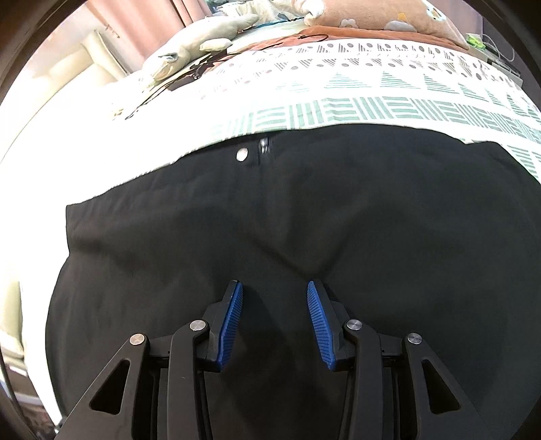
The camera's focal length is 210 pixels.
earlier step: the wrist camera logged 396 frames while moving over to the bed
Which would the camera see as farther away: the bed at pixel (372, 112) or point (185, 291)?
The bed at pixel (372, 112).
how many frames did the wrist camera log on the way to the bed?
it logged 396 frames while moving over to the bed.
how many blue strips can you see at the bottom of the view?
two
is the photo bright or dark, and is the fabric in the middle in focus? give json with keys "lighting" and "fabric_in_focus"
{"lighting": "bright", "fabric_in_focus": true}
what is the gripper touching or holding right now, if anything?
nothing that i can clearly see
